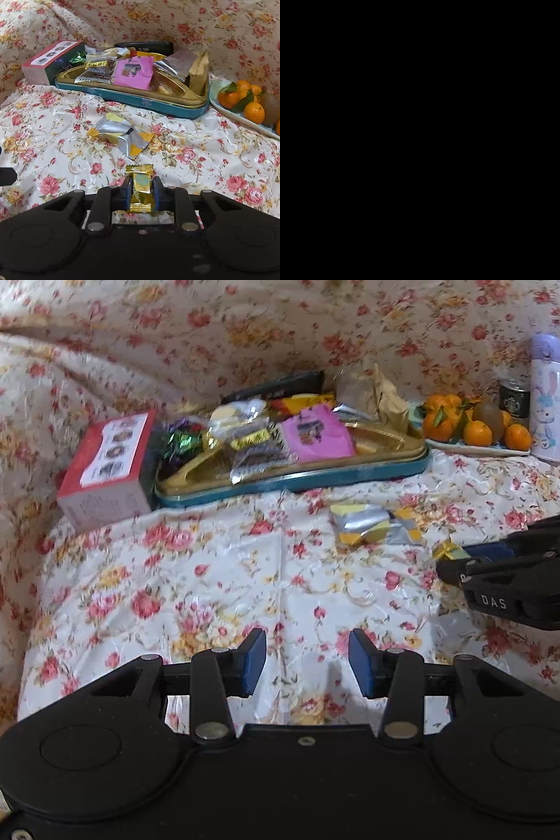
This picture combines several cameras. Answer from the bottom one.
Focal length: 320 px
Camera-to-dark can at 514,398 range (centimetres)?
around 34.3 cm
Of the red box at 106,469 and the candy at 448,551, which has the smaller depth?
the candy
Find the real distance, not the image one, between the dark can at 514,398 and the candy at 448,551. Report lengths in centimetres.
around 34.3 cm
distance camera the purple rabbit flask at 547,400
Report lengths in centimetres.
around 28.5 cm
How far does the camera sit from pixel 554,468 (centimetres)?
around 30.7 cm
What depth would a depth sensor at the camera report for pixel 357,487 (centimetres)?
around 31.1 cm
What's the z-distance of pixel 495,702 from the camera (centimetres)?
around 5.8 cm
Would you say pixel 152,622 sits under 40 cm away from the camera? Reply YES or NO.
YES
